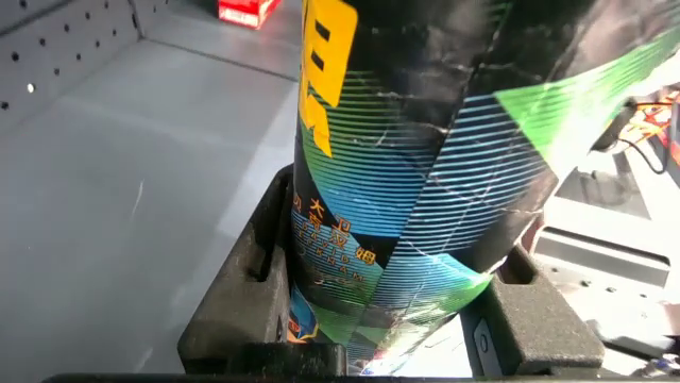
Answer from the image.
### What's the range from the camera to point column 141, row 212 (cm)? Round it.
The camera is 22 centimeters from point column 141, row 212.

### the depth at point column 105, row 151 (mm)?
Approximately 242 millimeters.

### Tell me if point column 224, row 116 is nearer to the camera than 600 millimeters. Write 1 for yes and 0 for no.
1

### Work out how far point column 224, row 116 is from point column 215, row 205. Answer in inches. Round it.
I'd say 4 inches.

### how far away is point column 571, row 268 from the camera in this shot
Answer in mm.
Depth: 385 millimeters.

